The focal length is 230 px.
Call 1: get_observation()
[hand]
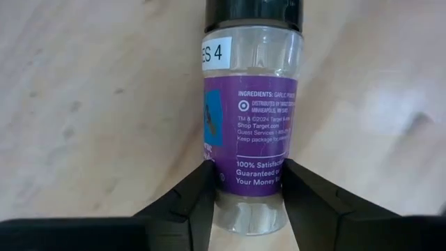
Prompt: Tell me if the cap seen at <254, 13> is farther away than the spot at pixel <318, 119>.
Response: No.

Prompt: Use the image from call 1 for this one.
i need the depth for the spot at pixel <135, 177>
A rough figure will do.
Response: Approximately 128 mm.

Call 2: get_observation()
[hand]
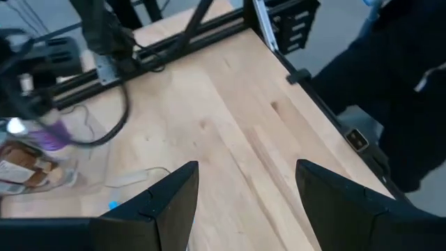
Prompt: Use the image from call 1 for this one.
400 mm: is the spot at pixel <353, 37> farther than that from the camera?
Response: No.

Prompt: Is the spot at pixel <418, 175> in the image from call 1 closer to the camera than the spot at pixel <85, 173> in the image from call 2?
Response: Yes.

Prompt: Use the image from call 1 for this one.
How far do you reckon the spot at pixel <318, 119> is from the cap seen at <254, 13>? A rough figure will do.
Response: Approximately 94 mm.

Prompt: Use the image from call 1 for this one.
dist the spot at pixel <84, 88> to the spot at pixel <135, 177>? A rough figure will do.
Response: Approximately 54 mm.

